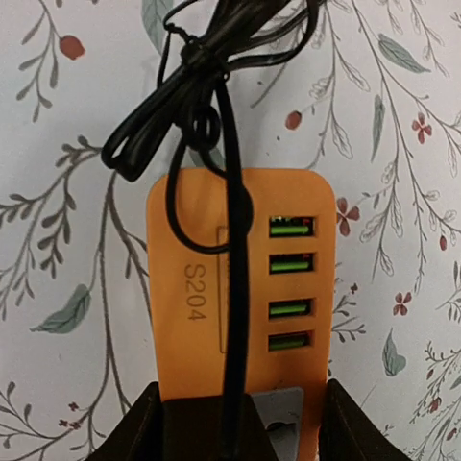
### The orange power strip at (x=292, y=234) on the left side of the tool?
No.

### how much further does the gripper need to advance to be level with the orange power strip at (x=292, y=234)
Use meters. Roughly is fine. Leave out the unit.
0.01

